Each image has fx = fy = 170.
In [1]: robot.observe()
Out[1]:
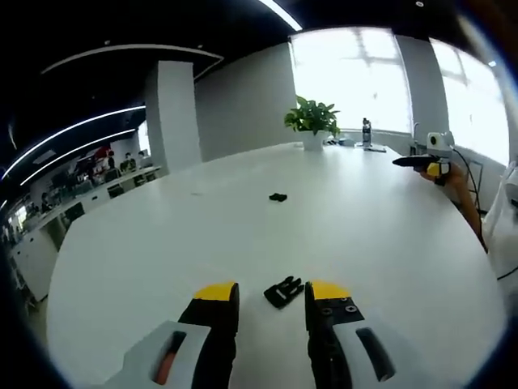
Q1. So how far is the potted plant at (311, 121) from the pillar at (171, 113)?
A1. 231.2 cm

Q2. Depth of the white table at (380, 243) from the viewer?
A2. 16.2 cm

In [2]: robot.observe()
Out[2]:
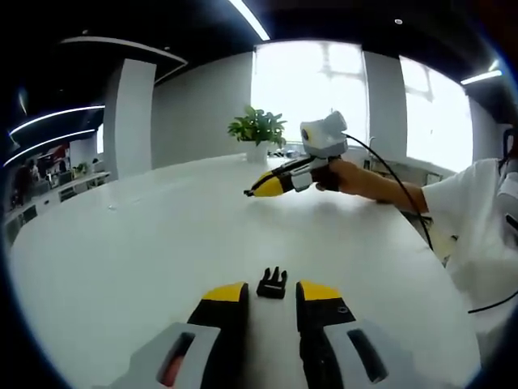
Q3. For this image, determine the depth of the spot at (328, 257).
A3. 15.9 cm

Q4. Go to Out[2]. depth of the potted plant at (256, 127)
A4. 96.4 cm

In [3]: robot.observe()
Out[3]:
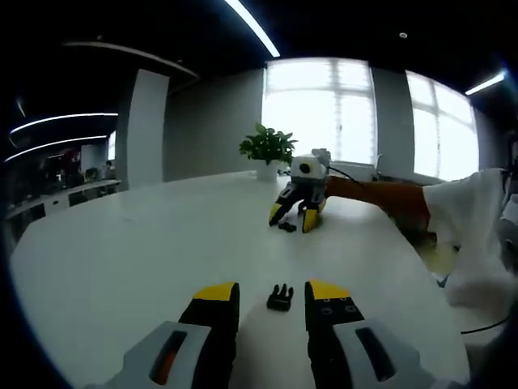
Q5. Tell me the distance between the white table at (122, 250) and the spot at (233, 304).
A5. 23.1 cm

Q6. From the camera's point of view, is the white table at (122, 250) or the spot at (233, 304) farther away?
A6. the white table at (122, 250)

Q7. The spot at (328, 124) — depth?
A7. 218.9 cm

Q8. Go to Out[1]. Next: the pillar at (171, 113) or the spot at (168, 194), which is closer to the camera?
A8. the spot at (168, 194)

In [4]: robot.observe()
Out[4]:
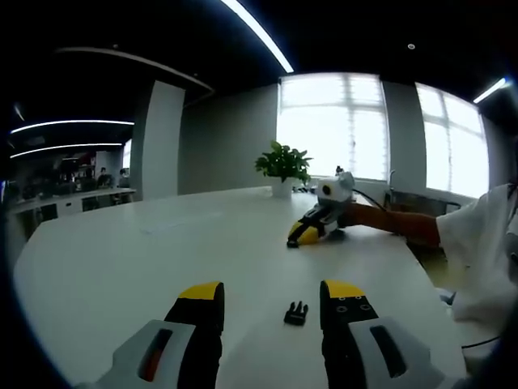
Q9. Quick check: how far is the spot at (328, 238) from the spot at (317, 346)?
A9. 28.3 cm

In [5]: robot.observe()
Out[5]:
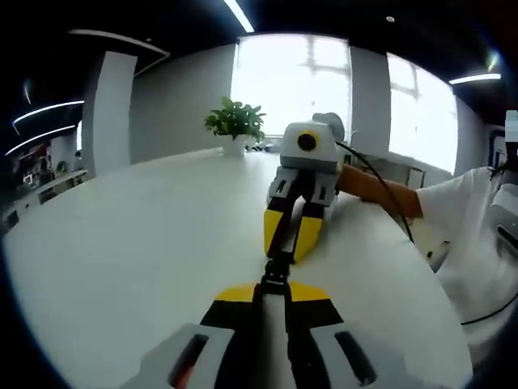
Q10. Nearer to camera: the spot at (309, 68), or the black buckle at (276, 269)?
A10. the black buckle at (276, 269)

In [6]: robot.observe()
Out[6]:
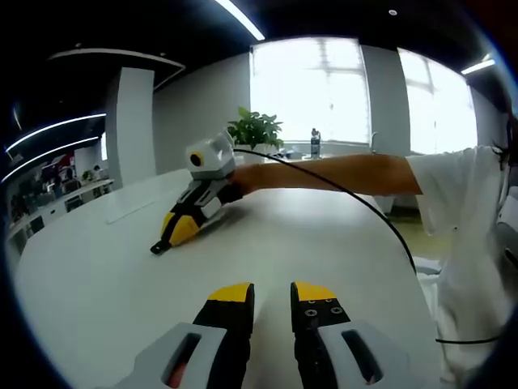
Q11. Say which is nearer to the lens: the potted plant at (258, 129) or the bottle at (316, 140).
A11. the potted plant

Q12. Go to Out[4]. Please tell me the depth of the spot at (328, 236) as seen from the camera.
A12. 38.3 cm

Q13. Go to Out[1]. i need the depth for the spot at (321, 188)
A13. 34.9 cm

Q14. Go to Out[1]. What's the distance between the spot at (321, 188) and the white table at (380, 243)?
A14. 20.3 cm

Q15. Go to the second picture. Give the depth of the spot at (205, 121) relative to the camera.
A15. 246.8 cm

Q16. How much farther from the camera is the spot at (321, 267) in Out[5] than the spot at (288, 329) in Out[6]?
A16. 4.4 cm

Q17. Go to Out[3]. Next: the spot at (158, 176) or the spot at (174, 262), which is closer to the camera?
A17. the spot at (174, 262)

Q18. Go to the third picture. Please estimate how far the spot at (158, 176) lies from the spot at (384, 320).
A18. 309.1 cm

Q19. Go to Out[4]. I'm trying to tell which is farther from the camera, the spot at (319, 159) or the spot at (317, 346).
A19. the spot at (319, 159)

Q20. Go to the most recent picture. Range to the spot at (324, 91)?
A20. 195.3 cm

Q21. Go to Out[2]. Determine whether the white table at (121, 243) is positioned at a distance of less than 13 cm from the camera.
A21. no

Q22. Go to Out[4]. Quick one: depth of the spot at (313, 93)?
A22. 226.1 cm

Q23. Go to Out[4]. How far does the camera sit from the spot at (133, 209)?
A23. 59.2 cm

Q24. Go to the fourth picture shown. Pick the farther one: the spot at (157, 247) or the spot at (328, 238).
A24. the spot at (328, 238)

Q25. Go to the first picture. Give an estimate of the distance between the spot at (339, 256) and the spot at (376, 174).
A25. 38.8 cm

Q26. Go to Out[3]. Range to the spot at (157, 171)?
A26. 241.3 cm

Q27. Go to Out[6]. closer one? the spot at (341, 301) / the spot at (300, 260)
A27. the spot at (341, 301)

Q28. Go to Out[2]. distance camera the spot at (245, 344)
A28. 7.7 cm

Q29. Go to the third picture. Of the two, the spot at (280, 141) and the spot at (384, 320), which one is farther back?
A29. the spot at (280, 141)

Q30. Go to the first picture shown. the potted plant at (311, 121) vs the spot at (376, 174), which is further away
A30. the potted plant at (311, 121)

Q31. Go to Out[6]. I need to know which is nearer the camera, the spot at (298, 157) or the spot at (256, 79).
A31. the spot at (298, 157)

